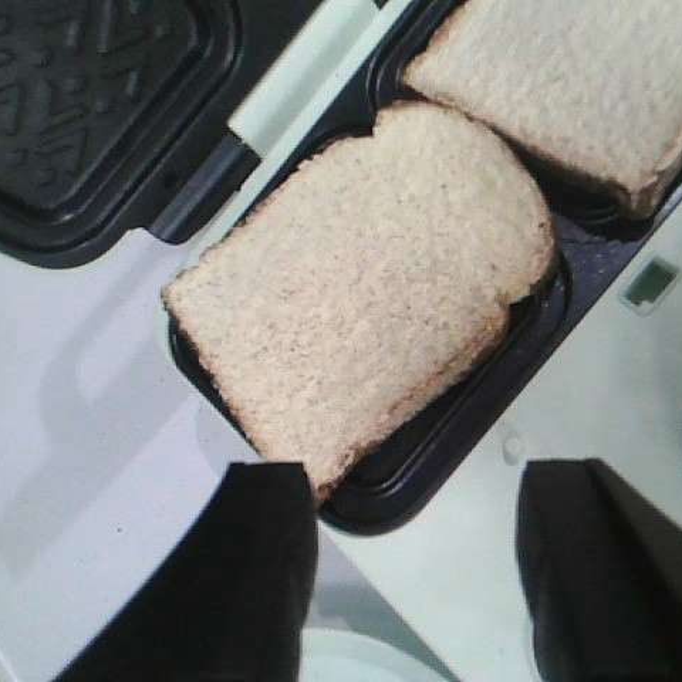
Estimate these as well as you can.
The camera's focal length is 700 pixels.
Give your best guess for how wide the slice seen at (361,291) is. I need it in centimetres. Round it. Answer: Something like 14 centimetres.
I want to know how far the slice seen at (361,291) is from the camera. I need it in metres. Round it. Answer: 0.25 metres or so.
